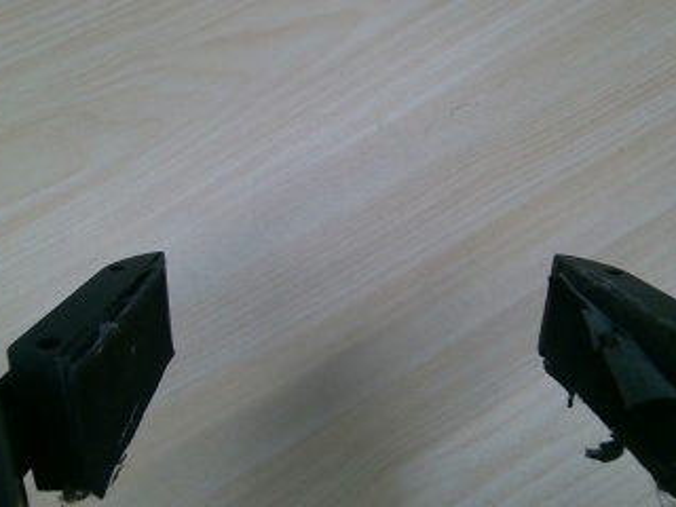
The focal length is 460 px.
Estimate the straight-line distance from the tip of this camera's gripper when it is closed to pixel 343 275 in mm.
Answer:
52

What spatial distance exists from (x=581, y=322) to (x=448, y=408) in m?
0.08

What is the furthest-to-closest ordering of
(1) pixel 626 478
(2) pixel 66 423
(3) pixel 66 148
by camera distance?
(3) pixel 66 148 > (1) pixel 626 478 > (2) pixel 66 423

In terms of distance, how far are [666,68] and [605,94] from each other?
2.9 centimetres

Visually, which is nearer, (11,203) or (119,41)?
(11,203)

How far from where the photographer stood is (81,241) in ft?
0.55

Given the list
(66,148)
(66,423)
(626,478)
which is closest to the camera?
(66,423)

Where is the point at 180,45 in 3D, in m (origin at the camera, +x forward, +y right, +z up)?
(0.192, -0.067, 0.089)

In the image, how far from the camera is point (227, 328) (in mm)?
159

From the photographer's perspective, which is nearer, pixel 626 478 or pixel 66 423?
pixel 66 423

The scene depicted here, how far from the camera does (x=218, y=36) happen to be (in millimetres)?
193

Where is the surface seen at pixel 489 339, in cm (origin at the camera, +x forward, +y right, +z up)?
(16.2, 5.2, -3.0)

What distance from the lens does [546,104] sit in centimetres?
18.7

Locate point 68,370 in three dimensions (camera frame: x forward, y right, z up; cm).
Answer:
(6.1, -3.7, -1.6)

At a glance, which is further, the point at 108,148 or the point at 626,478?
the point at 108,148

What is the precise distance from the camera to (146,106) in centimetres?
18.3

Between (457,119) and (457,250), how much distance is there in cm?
5.4

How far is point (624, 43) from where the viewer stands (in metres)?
0.20

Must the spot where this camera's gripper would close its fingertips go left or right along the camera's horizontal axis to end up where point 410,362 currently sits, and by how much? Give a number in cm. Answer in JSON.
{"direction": "right", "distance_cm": 2.1}

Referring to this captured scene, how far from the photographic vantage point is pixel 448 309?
0.539ft

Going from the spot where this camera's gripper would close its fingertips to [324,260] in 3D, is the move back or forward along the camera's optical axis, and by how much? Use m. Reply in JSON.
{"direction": "forward", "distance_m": 0.054}

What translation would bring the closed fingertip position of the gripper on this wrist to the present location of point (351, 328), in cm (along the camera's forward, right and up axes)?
(4.7, 0.1, -1.9)

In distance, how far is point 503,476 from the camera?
0.490ft

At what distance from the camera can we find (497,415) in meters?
0.15

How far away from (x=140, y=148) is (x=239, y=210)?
49 mm

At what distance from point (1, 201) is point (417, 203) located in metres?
0.16

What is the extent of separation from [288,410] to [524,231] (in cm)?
10.7
